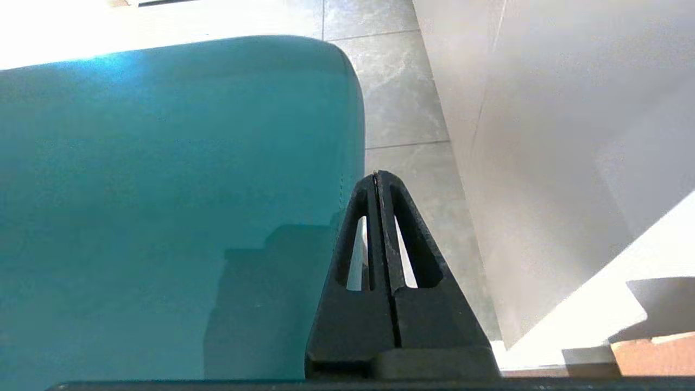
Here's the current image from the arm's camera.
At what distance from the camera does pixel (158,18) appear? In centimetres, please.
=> Pixel (158,18) sits about 175.7 centimetres away.
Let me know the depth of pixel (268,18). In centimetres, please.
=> Its depth is about 157.2 centimetres.
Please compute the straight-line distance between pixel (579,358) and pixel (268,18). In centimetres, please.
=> Somewhere around 164.5 centimetres.
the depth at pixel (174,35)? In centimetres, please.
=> Approximately 162.1 centimetres.
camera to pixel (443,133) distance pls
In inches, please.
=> Looks like 39.6 inches.
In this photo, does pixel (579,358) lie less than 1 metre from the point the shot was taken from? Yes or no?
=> Yes.
